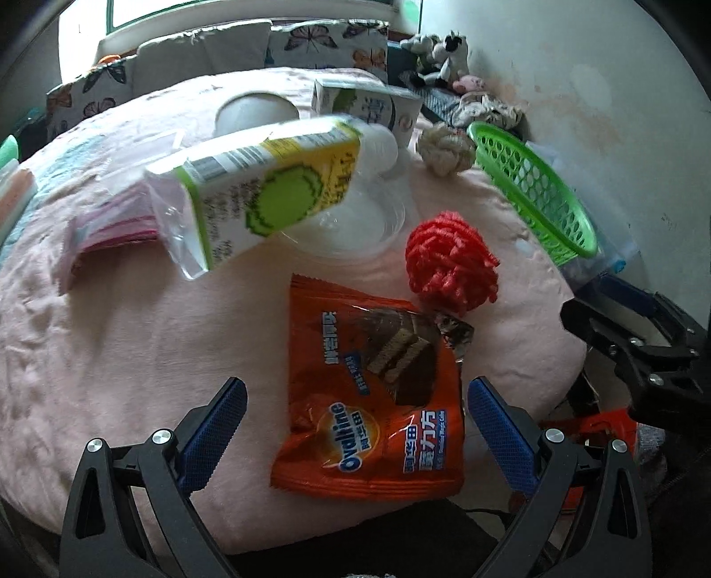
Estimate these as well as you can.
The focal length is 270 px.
Quick one: depth of the orange snack wrapper located at (371,391)?
Answer: about 4.8 inches
Compute the norm of the vector from the orange snack wrapper located at (371,391) to the pink bedspread located at (133,356).
Answer: about 5.2 inches
Let me know whether the pink bedspread located at (133,356) is farther from the camera than 2.9 inches. Answer yes or no.
Answer: yes
Along the viewing direction, how far away is the spot at pixel (251,479)?
Answer: about 4.0 inches
Please tell me the depth of the spot at pixel (368,87) as seen from the camera.
Answer: about 8.2 inches
Compute the depth difference, the spot at pixel (501,114) minus the spot at pixel (332,319).
Answer: about 24.7 inches
